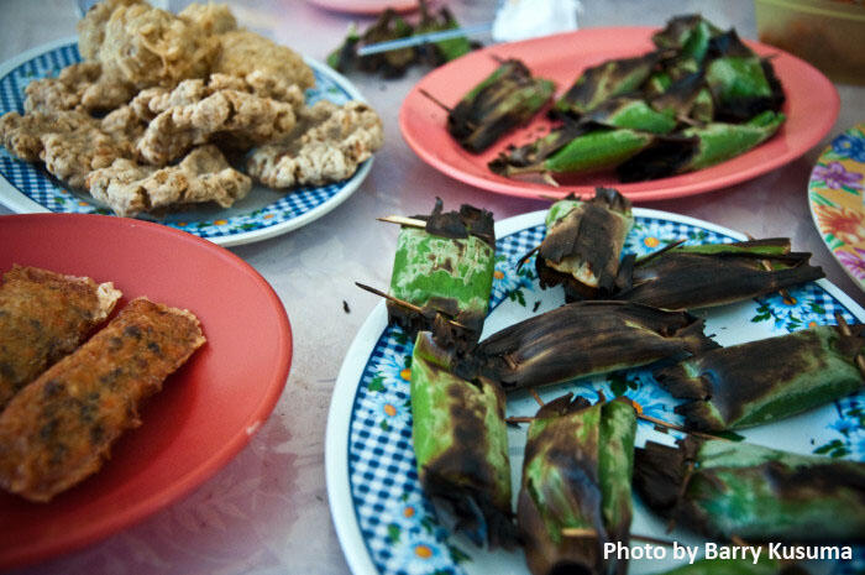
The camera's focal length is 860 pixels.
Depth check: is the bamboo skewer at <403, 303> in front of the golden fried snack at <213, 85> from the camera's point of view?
Yes
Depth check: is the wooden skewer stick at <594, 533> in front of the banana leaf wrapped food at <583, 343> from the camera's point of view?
Yes
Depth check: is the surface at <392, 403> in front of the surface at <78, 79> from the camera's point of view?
Yes
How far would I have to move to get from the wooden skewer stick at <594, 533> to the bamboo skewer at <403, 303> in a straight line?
4.8 in
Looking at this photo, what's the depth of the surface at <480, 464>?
12.0 in
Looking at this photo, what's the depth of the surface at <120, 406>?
12.5 in
